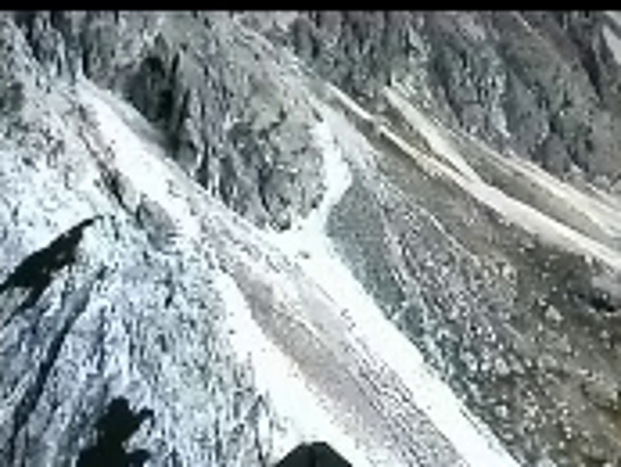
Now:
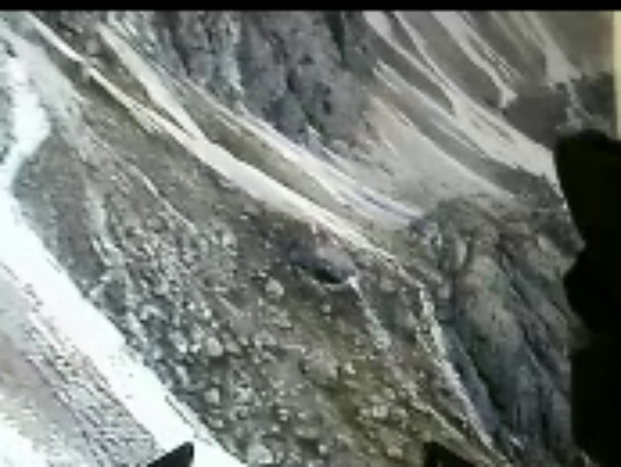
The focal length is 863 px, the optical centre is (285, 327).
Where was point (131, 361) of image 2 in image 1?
[429, 376]
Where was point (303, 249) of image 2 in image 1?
[579, 279]
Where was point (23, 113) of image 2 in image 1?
[331, 166]
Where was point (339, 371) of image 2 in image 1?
[620, 395]
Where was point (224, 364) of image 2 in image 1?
[511, 383]
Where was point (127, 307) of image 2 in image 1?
[424, 329]
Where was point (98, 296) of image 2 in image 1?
[400, 319]
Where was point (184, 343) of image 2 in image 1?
[475, 362]
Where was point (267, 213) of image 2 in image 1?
[542, 246]
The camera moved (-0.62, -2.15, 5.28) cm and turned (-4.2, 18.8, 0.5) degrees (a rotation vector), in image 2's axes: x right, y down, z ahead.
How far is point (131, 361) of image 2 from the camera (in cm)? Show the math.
In image 1: (429, 376)
Lens distortion: small
Corrected for the turn = (429, 376) rotated by (4.2, -18.8, -0.5) degrees = (143, 312)
Shift in y = 312 - 361 = -49 px
Pixels from centre = 312 - 327 = -15 px
Depth = (focal length * move down - pixels from centre * move ahead) / shift = (863 * (-2.15) - (-15) * 5.28) / (-49) = (-1855.45 - (-79.2)) / (-49) = -1776.25 / (-49) = 36.2 cm
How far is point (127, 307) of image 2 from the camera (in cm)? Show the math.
In image 1: (424, 329)
Lens distortion: small
Corrected for the turn = (424, 329) rotated by (4.2, -18.8, -0.5) degrees = (138, 265)
Shift in y = 265 - 307 = -42 px
Pixels from centre = 265 - 327 = -62 px
Depth = (focal length * move down - pixels from centre * move ahead) / shift = (863 * (-2.15) - (-62) * 5.28) / (-42) = (-1855.45 - (-327.36)) / (-42) = -1528.09 / (-42) = 36.4 cm
